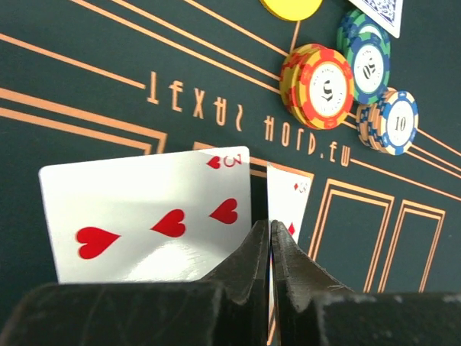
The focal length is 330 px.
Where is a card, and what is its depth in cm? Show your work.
Position in the image: (149, 213)
Opposite edges: (48, 230), (249, 209)
Size in pixels = sqrt((249 - 48)^2 + (230 - 209)^2) = 202 px
True size: about 8.7 cm
Distance = focal length * true size / size in pixels = 330 * 8.7 / 202 = 14.2 cm
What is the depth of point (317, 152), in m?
0.197
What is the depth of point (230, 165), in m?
0.160
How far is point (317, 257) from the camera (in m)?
0.215
